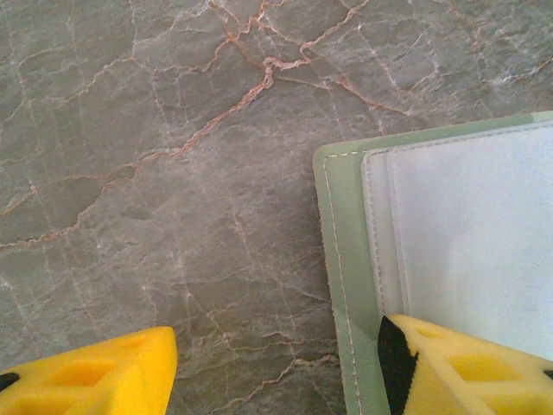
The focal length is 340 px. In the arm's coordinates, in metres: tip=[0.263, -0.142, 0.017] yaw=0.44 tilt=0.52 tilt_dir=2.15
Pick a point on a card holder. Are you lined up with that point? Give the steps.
Card holder: at (341, 259)
Going straight down, the gripper lands at: (279, 325)
Gap right in the picture ≈ 0.018 m
Gap up in the picture ≈ 0.020 m
Picture right, in the arm's axes = (cos(yaw), sin(yaw)) = (cos(0.44), sin(0.44)) = (0.905, 0.426)
Picture up, in the arm's axes = (-sin(yaw), cos(yaw)) = (-0.426, 0.905)
Move = gap right · picture right + gap up · picture up = 0.018 · (0.905, 0.426) + 0.020 · (-0.426, 0.905) = (0.008, 0.026) m
Target = tip + move = (0.263, -0.142) + (0.008, 0.026) = (0.271, -0.116) m
Distance to move = √(0.008² + 0.026²) = 0.027 m
Lined up (within 0.02 m)? 0.027 ≥ 0.02, so no
